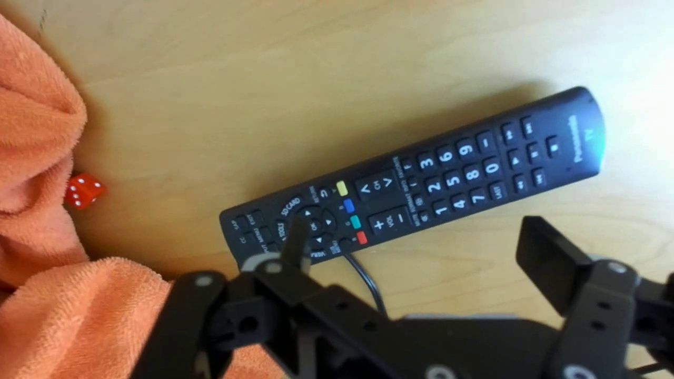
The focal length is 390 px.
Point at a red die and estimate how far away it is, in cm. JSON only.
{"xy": [83, 190], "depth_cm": 23.9}
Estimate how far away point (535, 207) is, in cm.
24.2
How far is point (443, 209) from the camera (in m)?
0.21
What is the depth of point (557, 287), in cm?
13.1
